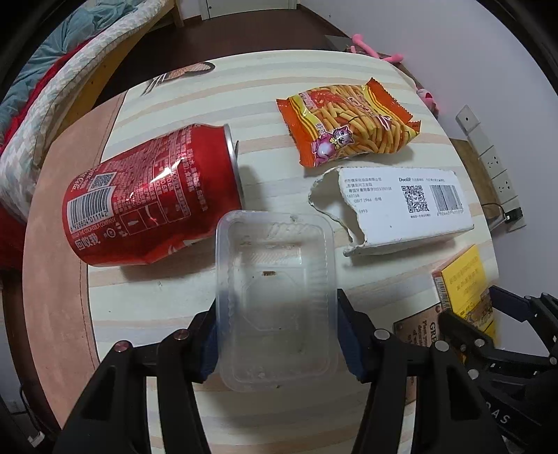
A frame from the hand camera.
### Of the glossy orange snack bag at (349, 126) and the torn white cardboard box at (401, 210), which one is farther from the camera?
The glossy orange snack bag.

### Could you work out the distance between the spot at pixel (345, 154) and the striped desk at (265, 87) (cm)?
Roughly 11.5 cm.

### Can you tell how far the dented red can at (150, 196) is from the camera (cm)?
Roughly 8.2 cm.

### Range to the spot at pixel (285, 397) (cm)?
Roughly 10.8 cm.

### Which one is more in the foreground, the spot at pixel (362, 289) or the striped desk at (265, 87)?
The spot at pixel (362, 289).

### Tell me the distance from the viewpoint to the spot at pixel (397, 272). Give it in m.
Roughly 0.131 m.

